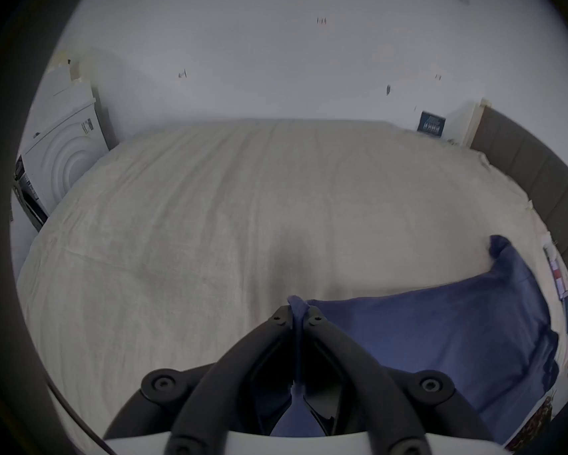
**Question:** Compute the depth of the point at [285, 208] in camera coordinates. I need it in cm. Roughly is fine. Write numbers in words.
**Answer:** Thirty-two centimetres

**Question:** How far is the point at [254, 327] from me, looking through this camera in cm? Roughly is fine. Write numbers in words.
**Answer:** Twenty centimetres

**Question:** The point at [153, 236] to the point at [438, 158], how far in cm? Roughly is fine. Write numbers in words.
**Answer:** Eighty-five centimetres

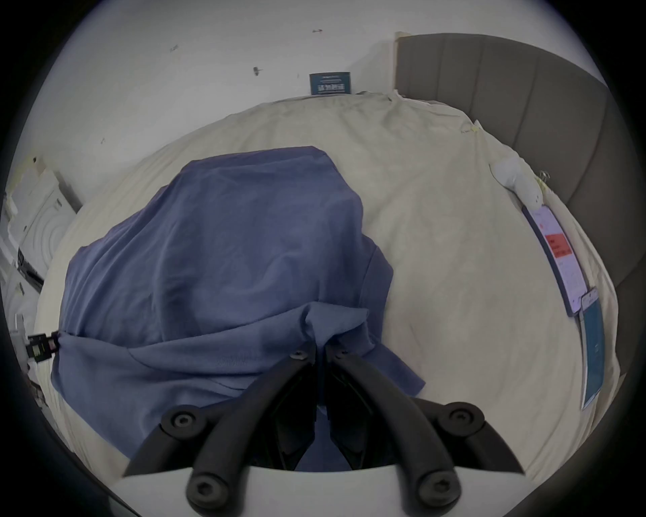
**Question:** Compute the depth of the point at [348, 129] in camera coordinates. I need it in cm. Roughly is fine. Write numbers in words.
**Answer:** Twenty-eight centimetres

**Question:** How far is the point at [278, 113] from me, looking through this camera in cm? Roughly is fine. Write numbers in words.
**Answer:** Forty-three centimetres

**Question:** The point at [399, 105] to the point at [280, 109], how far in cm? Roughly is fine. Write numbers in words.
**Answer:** Thirty-six centimetres

